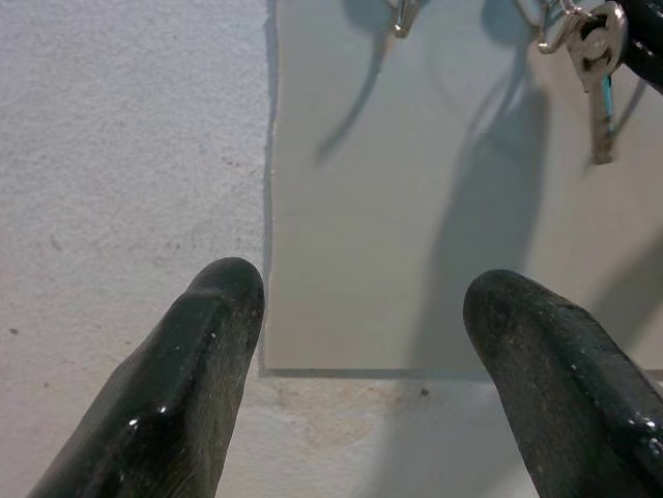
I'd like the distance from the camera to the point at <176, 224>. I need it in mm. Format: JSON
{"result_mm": 202}
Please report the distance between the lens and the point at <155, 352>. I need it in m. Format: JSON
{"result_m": 0.06}
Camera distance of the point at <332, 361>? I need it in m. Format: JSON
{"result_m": 0.24}
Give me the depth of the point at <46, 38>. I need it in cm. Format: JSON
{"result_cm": 17}
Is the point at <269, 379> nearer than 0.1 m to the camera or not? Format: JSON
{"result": false}
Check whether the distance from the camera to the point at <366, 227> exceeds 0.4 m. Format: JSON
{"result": false}
